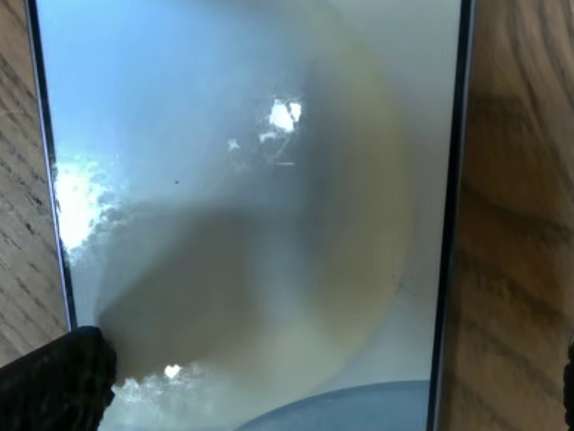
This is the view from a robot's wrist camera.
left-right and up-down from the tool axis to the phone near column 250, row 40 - 0.7 in to the left and 2.2 in up.
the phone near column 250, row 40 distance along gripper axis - 0.8 in.
